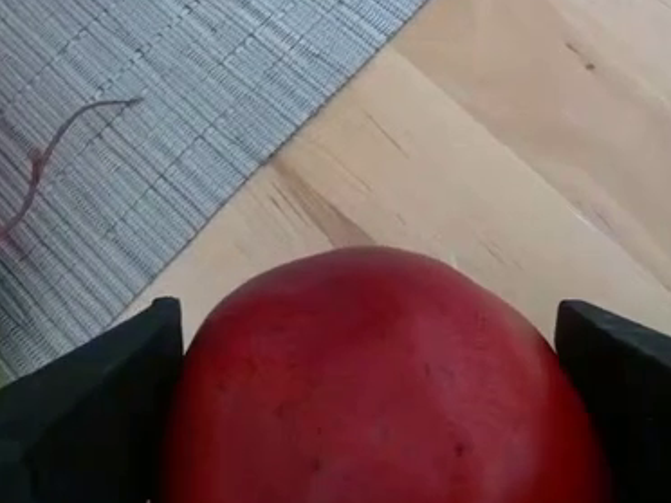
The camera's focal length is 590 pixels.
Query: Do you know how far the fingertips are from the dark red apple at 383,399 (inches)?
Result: 1.4
